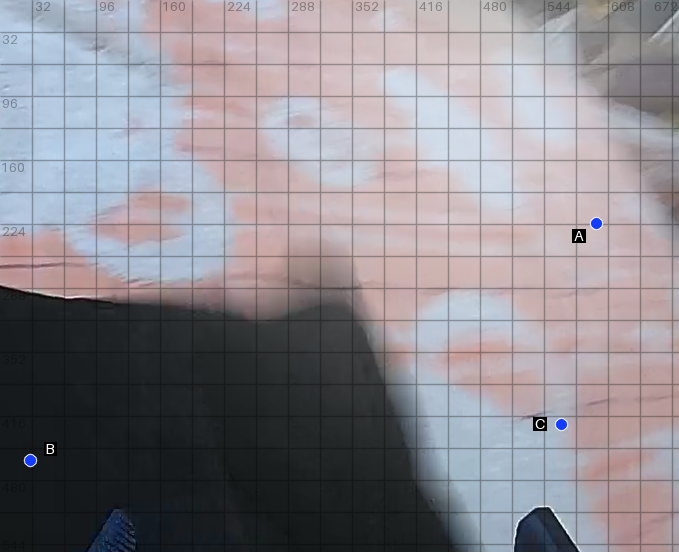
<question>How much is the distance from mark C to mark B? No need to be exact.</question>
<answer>24 centimetres.</answer>
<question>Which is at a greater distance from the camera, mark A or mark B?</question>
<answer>Mark A.</answer>
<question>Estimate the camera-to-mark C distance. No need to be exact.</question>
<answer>29 centimetres.</answer>
